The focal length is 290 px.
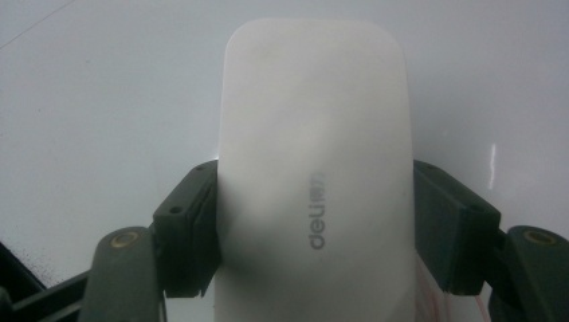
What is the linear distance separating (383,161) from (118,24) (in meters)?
0.120

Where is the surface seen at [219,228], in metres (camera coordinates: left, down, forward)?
(0.019, 0.020, 0.086)

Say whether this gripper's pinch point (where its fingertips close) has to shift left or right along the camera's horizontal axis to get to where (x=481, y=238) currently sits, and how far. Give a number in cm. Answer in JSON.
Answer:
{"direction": "right", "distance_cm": 3.6}

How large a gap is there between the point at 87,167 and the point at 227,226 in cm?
7.0

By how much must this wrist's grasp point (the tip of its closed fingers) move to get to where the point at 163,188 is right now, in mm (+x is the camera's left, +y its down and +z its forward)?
(58, 3, 2)

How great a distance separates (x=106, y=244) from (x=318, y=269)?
0.055 metres

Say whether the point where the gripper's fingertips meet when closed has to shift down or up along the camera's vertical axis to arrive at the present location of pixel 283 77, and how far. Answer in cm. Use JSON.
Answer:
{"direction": "up", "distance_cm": 3.4}

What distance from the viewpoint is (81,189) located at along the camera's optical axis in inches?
4.51

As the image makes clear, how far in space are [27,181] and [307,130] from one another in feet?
0.369

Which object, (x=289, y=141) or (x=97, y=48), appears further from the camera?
(x=97, y=48)

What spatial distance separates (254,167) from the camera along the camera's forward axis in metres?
0.088

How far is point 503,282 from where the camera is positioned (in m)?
0.063

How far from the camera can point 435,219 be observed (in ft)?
0.254

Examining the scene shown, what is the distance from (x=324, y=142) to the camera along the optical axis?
0.294ft

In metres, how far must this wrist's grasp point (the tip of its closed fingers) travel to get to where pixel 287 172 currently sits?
0.027

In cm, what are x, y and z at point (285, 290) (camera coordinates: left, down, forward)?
(0.0, 3.7, 8.4)

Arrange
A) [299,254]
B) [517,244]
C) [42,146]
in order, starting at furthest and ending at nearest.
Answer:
[42,146], [299,254], [517,244]

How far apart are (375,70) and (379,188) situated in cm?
3.8

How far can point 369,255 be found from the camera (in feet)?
0.282

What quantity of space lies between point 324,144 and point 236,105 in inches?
1.16

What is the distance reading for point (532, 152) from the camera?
0.120 meters

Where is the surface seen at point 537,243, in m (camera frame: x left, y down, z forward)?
(-0.053, 0.017, 0.061)

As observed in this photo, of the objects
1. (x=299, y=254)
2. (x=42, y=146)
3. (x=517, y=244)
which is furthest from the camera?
(x=42, y=146)

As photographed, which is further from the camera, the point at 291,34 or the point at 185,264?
the point at 291,34

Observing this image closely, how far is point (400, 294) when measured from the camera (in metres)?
0.086

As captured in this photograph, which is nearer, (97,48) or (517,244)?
(517,244)

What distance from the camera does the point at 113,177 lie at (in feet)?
0.379
